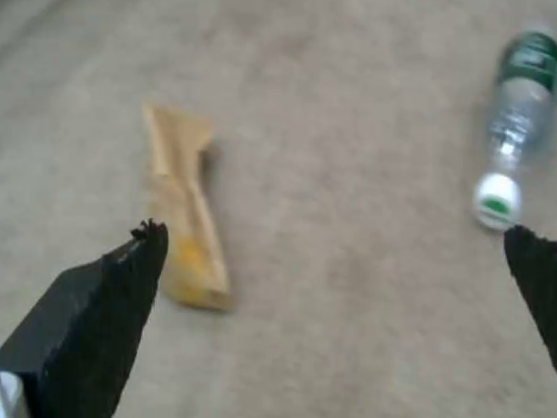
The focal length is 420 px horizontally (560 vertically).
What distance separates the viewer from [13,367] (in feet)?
0.24

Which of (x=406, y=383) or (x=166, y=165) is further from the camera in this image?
(x=166, y=165)

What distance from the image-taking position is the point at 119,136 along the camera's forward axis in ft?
1.71

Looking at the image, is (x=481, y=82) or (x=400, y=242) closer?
(x=400, y=242)

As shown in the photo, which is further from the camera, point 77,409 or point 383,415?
point 383,415

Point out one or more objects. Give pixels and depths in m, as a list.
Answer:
- tan scrap [181,205]: 0.351 m
- small bottle [522,114]: 0.351 m

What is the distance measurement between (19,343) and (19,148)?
54.3 centimetres

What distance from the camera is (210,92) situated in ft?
1.79

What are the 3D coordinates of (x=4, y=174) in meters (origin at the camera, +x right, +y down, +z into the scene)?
(-0.328, -0.030, 0.513)

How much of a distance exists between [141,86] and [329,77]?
0.26 metres

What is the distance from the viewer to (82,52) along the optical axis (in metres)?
0.67

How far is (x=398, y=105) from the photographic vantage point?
465mm

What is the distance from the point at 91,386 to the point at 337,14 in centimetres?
59.3

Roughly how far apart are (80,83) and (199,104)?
0.20m

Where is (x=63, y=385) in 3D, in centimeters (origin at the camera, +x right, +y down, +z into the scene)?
(-4.0, 2.5, 7.7)

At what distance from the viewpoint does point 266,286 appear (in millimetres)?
354

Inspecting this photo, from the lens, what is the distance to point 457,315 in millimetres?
307

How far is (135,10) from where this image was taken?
731 millimetres
